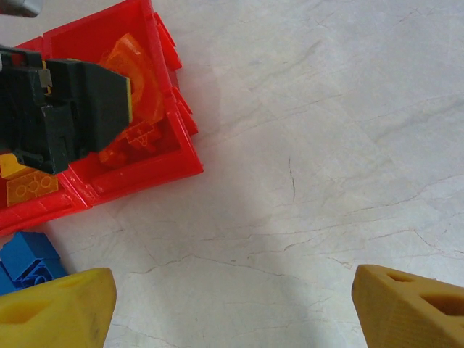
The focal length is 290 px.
The off-center distance of the yellow brick at (29, 189) from the gripper centerline is 22.1 centimeters to the left.
Along where the gripper points, the separation between its tips and the end bin at (145, 178) is 17.1 centimeters.
The lateral shift required before the jaws line up with the end bin at (145, 178) is 8.1 centimeters to the left.
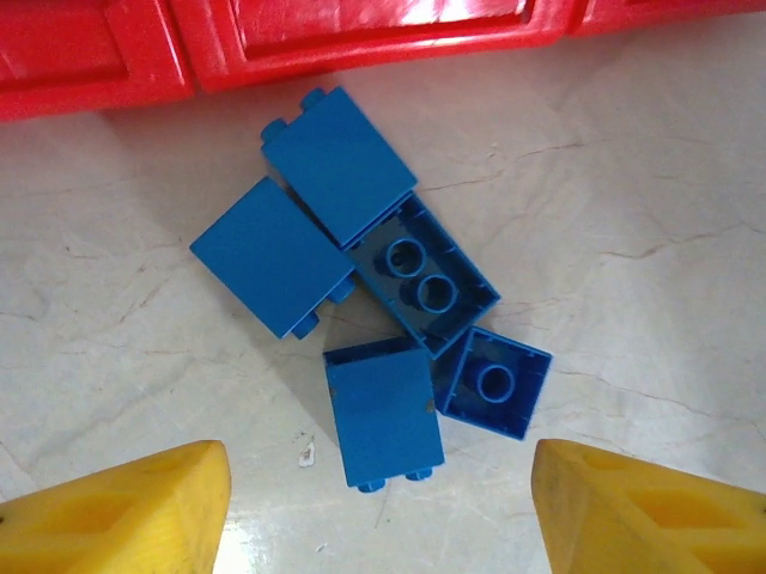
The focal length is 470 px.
The off-center distance of the blue legos at (403, 297) from the gripper centerline is 0.9 centimeters to the right.
Along where the gripper points, the separation between its tips and the blue legos at (403, 297) is 7.5 centimeters.
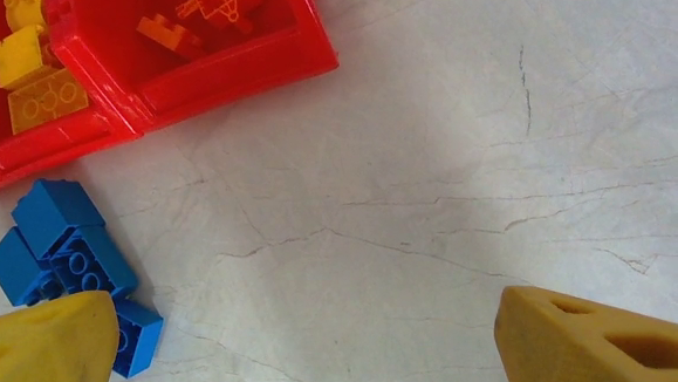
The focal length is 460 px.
The off-center distance of the yellow legos at (28, 58) from the gripper centerline is 17.4 centimeters to the left.
Along where the gripper points, the separation between its tips and the yellow legos at (28, 58) is 21.6 centimeters.
